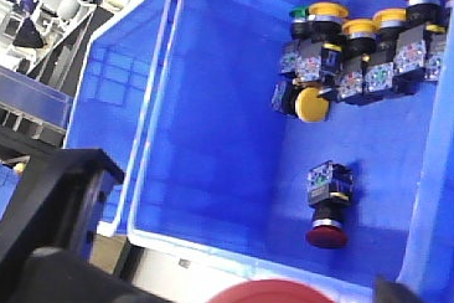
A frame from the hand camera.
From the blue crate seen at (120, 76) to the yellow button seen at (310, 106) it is 551 mm.
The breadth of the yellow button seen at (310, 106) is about 38 mm.
